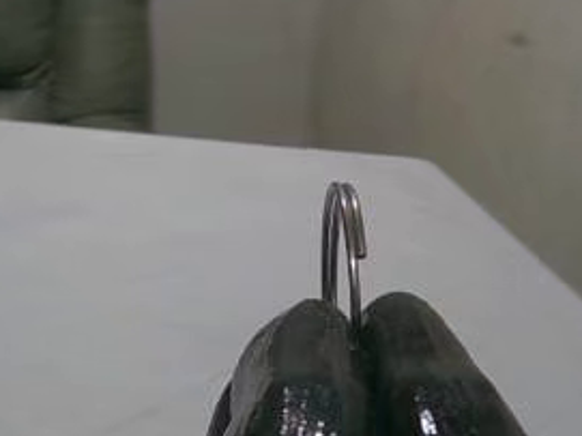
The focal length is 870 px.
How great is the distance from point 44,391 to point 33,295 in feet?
0.33

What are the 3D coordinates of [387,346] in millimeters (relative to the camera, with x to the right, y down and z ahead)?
(9, 12, 83)

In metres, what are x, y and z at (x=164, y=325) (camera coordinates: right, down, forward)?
(-0.063, 0.053, 0.435)

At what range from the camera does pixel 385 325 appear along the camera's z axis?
8.8 centimetres

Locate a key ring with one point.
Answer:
(340, 245)

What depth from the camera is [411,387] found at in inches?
2.92

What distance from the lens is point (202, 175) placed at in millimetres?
802

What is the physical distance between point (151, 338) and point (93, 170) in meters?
0.41

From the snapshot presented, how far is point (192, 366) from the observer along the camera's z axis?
1.299 ft

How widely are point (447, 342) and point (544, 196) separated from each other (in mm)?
810

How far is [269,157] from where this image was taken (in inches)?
32.60

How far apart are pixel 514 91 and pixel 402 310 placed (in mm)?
880

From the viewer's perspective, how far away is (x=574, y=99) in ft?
2.73

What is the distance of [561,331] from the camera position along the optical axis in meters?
0.49

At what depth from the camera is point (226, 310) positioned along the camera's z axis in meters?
0.46
